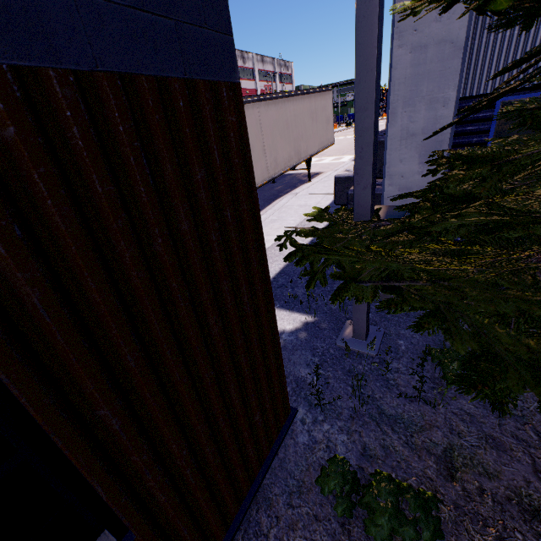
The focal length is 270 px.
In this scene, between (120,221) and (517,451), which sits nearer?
(120,221)

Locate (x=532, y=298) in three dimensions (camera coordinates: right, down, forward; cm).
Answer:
(66, 7, 68)

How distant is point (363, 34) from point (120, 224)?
2390 mm

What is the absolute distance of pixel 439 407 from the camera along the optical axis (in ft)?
9.00

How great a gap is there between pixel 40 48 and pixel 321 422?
327 centimetres

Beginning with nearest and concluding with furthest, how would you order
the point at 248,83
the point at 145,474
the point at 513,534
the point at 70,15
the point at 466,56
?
the point at 70,15, the point at 145,474, the point at 513,534, the point at 466,56, the point at 248,83

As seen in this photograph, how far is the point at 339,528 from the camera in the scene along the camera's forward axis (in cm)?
209

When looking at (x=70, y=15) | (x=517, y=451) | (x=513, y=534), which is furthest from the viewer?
(x=517, y=451)

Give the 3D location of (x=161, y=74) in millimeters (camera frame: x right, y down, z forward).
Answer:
(-456, -815, 1127)

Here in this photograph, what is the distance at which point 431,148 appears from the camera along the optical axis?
4.37 meters

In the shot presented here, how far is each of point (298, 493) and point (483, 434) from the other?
1.77 meters

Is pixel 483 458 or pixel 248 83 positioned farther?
pixel 248 83

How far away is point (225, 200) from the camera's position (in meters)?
1.57

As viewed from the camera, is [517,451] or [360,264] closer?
[360,264]

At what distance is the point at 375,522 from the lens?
6.49ft

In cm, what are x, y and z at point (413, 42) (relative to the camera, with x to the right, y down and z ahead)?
(207, -329, 391)

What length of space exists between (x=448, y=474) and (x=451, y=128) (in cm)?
451

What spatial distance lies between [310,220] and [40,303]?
2.53 metres

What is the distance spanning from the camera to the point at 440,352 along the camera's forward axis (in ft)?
9.25

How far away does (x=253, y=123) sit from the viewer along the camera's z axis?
9.08 metres

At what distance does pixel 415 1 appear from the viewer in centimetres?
284

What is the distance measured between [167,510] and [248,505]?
1.03 metres

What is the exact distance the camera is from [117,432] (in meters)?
1.18
